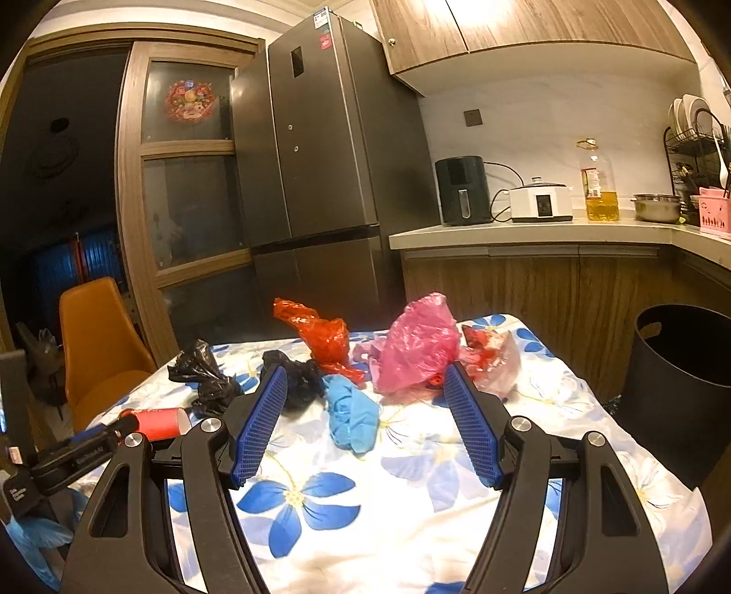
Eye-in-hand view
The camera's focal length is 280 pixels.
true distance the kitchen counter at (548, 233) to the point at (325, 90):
87.1cm
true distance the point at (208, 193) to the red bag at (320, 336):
122.5cm
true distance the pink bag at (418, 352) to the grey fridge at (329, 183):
77.7cm
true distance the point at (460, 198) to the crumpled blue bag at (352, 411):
102.7cm
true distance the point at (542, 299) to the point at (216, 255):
135.8cm
